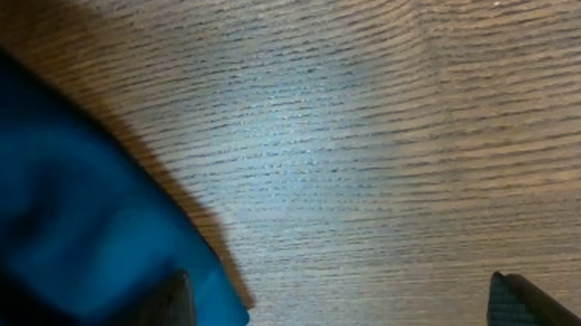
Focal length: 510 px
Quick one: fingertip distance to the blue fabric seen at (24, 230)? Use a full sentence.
Measured at the fingertips, my distance to the blue fabric is 123 mm.
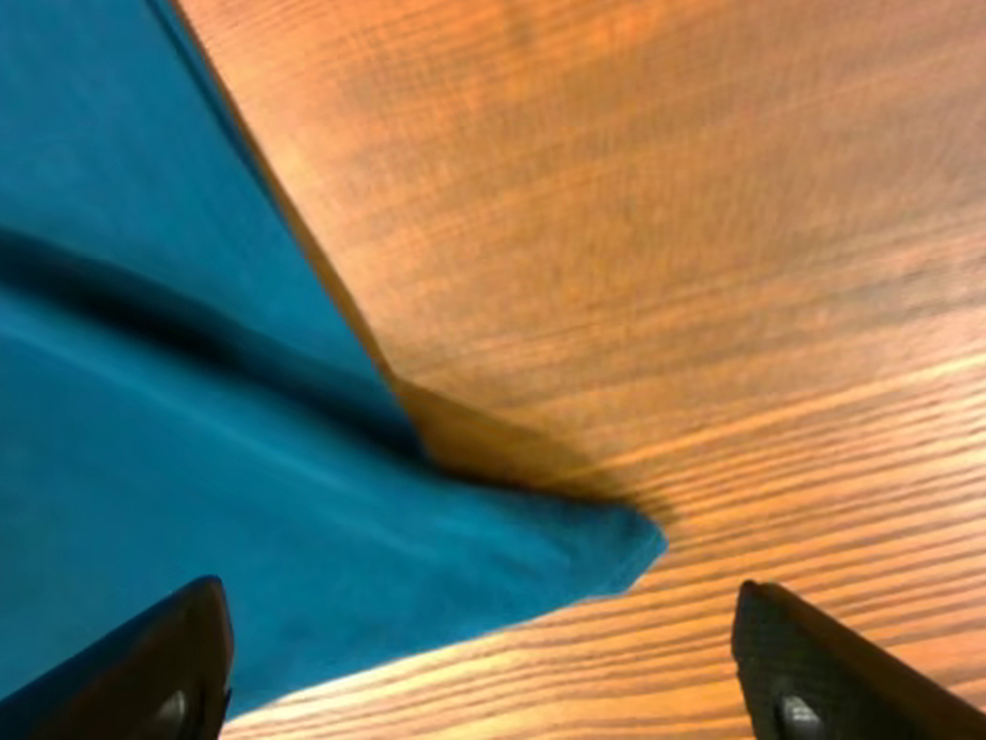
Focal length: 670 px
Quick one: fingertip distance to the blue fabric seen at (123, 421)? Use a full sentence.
Measured at the fingertips, my distance to the blue fabric is 206 mm.
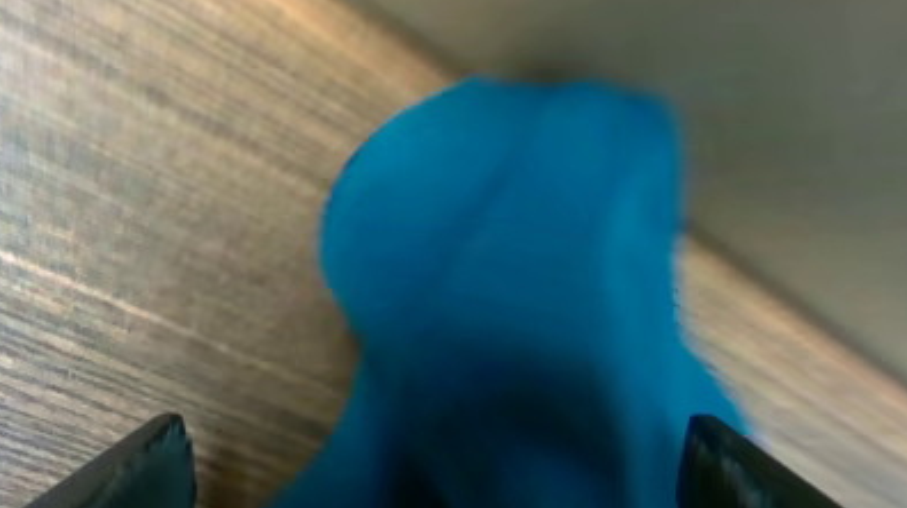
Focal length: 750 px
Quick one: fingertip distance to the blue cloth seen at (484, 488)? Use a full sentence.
Measured at the fingertips, my distance to the blue cloth is 26 mm.
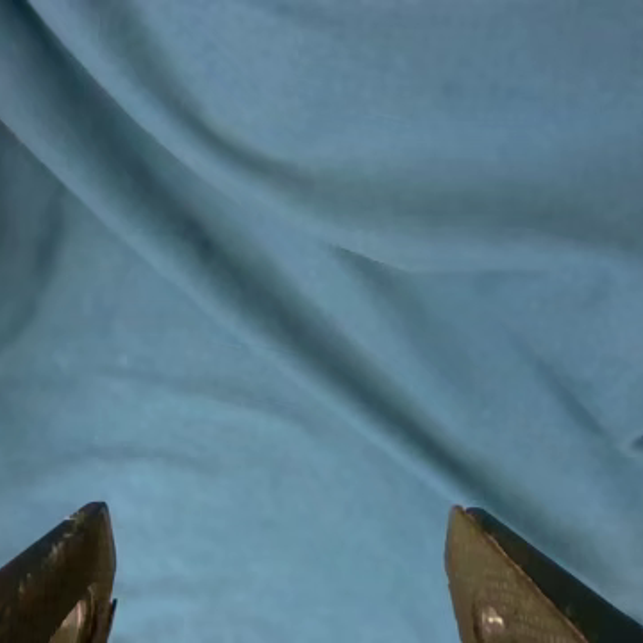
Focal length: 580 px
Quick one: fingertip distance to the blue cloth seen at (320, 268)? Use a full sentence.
Measured at the fingertips, my distance to the blue cloth is 202 mm.
